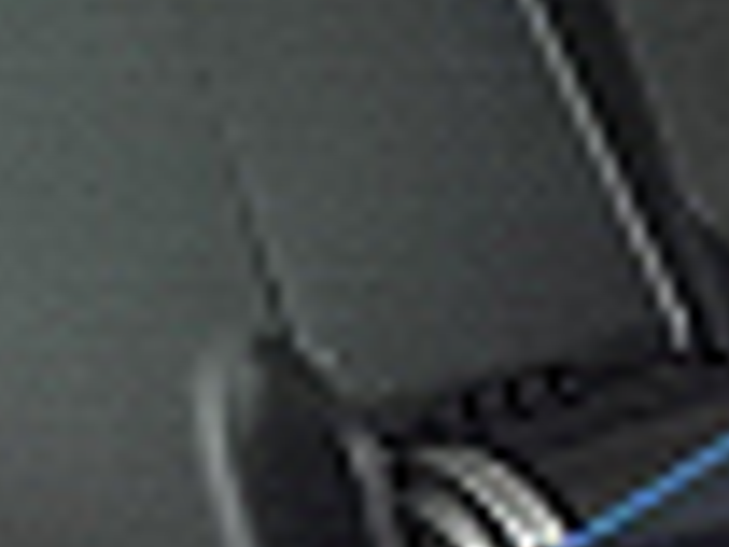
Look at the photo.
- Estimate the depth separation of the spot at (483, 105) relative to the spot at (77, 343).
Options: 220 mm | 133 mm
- 133 mm
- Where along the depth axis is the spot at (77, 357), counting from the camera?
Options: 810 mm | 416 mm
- 416 mm
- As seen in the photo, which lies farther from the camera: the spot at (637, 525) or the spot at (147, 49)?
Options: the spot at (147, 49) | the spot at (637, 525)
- the spot at (147, 49)
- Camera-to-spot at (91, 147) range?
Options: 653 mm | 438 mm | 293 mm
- 438 mm
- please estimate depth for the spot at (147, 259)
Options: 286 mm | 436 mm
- 436 mm
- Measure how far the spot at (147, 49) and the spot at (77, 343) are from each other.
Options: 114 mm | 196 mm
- 114 mm
